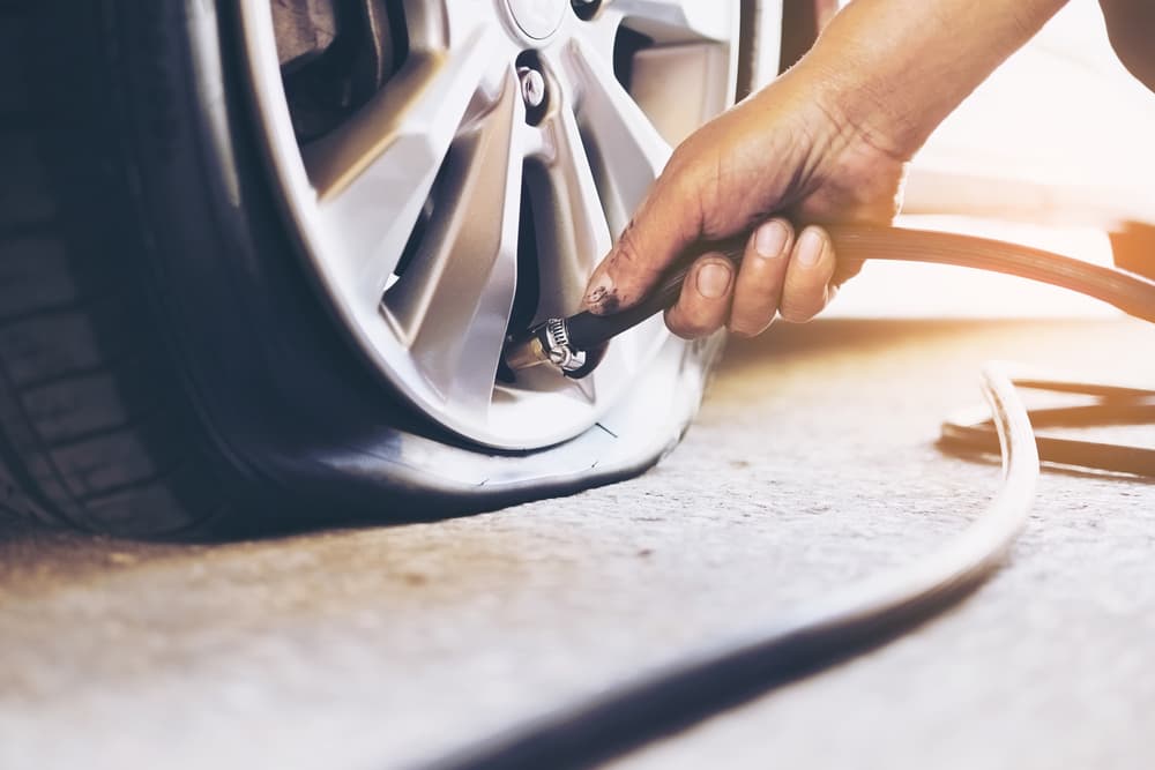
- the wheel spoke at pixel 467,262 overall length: 152 mm
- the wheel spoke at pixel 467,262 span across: 45 mm
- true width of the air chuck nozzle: 20 mm
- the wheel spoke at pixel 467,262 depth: 726 mm
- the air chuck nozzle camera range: 763 mm
